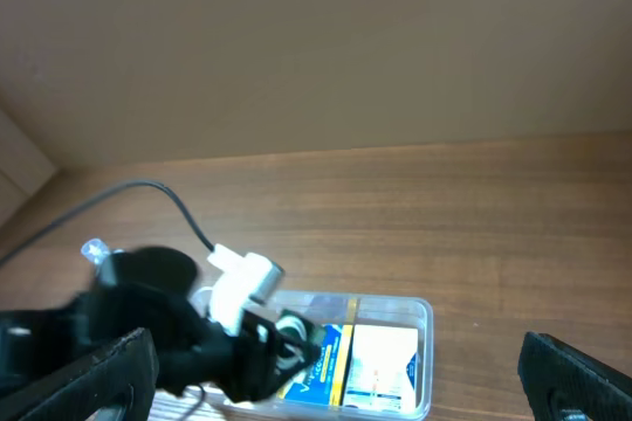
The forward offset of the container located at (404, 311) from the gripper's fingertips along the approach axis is 31cm.
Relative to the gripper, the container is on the right.
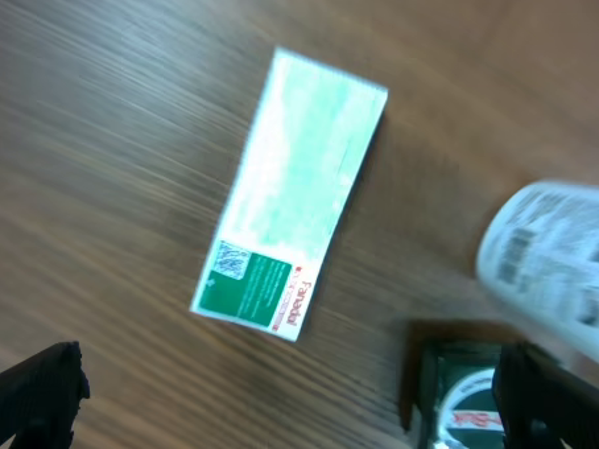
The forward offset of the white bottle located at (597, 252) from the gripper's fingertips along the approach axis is 6cm.
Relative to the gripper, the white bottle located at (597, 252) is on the right.
